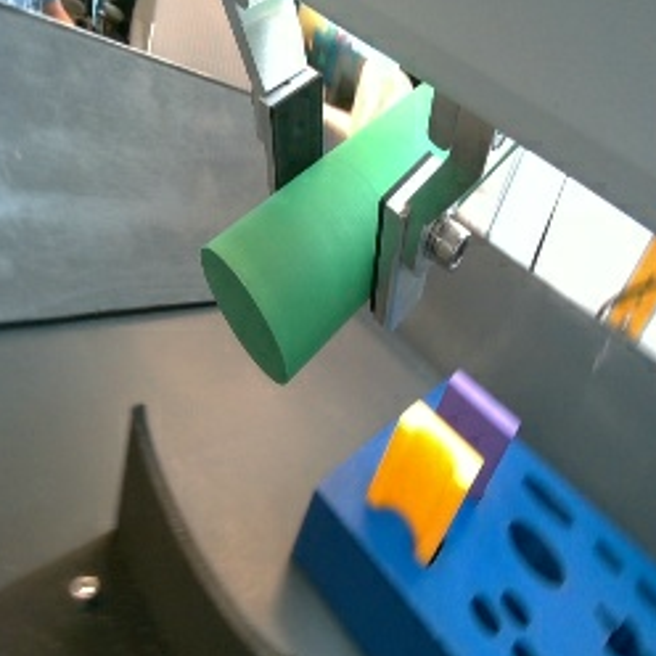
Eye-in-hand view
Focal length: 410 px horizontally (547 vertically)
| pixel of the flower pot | Can't see any flower pot. |
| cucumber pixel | Not in view. |
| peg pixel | (310, 244) |
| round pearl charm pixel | Not found. |
